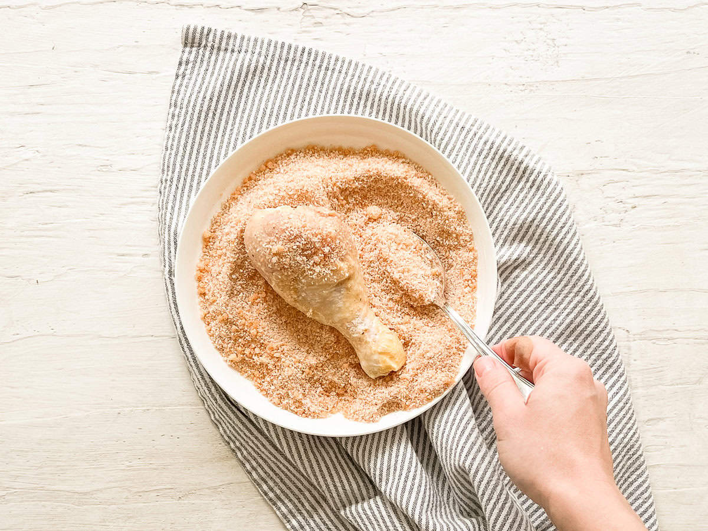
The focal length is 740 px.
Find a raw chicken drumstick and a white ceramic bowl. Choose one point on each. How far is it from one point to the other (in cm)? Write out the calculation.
Raw chicken drumstick: pixel (321, 278), depth ≈ 44.3 cm
White ceramic bowl: pixel (254, 160), depth ≈ 48.0 cm
Gap across the image ≈ 8.9 cm
Depth gap = 48.0 - 44.3 = 3.7 cm
Straight-line distance = √(gap across the image² + depth gap²) = √(8.9² + 3.7²) = 9.6 cm
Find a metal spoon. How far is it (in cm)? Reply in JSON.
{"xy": [467, 328], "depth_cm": 47.0}
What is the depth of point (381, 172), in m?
0.476
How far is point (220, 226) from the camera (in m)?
0.478
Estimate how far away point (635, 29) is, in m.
0.536
